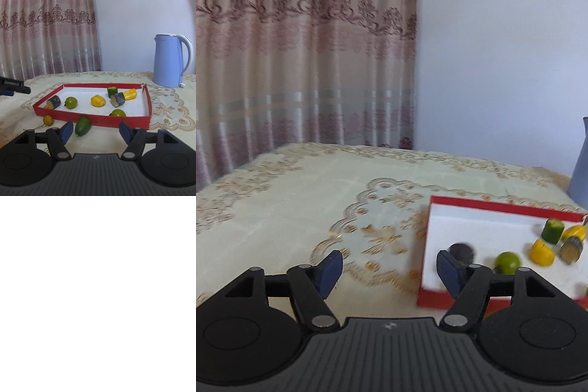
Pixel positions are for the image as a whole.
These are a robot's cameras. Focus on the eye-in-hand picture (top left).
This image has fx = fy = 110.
The small orange fruit near (48, 120) vs the blue electric kettle near (169, 60), which is nearer the lens?
Answer:
small orange fruit
Quick check: how far is the shallow red tray near (93, 119) from the blue electric kettle near (169, 60) (cm)? Leave out the unit.
Answer:
39.3
Depth estimate for the point at (92, 90), please. [cm] Leave out the unit.
Answer:
42.1
How far into the scene is the green avocado-shaped fruit near (83, 126), counting from the camera (cm)? Leave out the unit.
Answer:
22.0
